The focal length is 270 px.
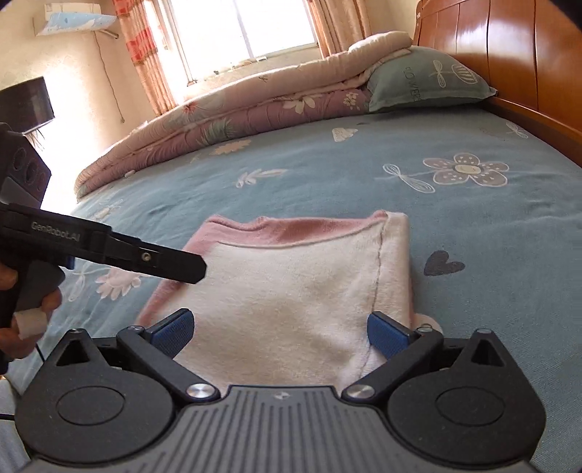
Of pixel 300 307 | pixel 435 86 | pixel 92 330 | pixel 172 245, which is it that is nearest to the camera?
pixel 300 307

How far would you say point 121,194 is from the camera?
832 mm

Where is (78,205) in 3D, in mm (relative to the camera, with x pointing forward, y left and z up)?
(1075, 1015, 225)

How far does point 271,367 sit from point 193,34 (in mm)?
3022

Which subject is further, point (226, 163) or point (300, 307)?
point (226, 163)

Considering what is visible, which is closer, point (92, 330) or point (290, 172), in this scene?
point (92, 330)

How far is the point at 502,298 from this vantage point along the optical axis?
0.173 m

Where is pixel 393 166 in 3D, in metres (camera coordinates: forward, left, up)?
(0.427, -0.193, 0.143)

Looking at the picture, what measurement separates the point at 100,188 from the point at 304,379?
4.734 feet

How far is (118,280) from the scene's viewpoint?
14.59 inches

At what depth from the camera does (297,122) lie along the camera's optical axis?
88.7 cm

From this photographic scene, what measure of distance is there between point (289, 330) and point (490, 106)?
915mm

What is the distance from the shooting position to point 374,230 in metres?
0.225

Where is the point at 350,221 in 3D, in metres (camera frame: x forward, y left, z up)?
(0.253, -0.065, 0.027)

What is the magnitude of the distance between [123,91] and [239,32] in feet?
4.359

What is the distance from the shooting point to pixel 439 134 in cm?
51.2

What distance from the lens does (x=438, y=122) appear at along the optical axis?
581mm

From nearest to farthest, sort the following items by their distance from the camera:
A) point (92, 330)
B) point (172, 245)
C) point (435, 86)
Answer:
point (92, 330) < point (172, 245) < point (435, 86)

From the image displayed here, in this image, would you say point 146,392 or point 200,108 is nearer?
point 146,392

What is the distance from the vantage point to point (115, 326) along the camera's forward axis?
0.931 feet

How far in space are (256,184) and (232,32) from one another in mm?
2474

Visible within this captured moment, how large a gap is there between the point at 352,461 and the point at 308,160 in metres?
0.559

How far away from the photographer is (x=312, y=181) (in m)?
0.455
